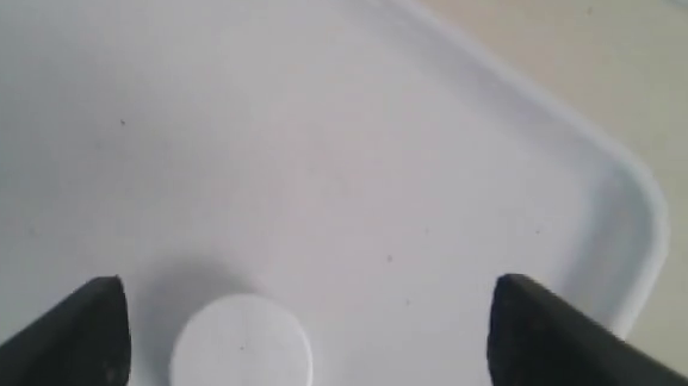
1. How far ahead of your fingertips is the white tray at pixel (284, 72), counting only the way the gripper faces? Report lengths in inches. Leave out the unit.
5.3
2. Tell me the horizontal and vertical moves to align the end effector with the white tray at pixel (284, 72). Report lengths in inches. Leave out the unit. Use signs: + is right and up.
[-0.3, +0.8]
